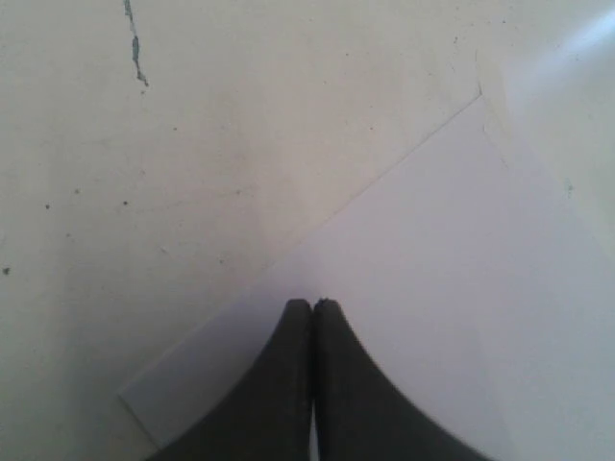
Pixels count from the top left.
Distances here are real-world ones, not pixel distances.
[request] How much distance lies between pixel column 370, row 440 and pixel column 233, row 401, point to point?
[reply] 2.2 cm
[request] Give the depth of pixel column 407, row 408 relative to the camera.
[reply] 7.1 cm
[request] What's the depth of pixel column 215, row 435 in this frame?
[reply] 6.4 cm
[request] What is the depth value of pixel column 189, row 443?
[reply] 6.3 cm
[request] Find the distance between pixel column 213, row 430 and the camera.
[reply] 6.6 cm
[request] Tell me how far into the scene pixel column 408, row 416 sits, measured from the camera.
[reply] 7.2 cm
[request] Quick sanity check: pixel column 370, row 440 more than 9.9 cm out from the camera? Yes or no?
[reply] no
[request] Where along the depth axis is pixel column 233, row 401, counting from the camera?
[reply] 7.4 cm
